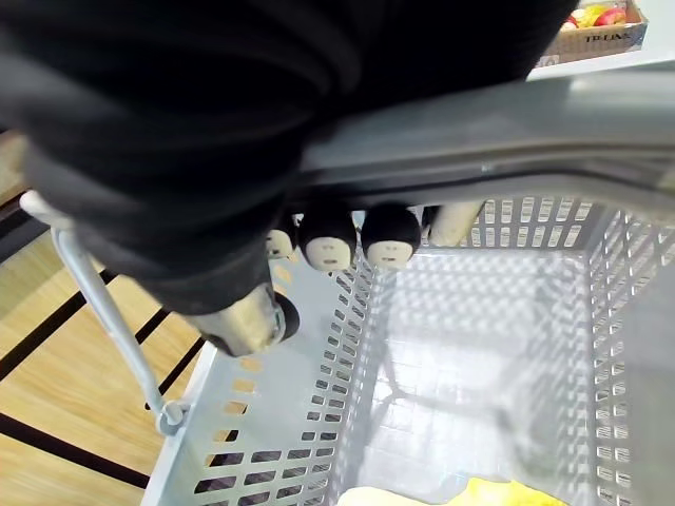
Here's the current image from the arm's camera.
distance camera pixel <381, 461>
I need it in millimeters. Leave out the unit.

295

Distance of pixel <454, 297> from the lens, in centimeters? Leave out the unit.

33.8

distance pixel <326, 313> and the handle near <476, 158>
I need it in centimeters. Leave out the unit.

23.7

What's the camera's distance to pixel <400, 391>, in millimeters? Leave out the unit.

317

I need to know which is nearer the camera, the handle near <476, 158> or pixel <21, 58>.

pixel <21, 58>

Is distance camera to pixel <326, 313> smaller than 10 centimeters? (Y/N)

N

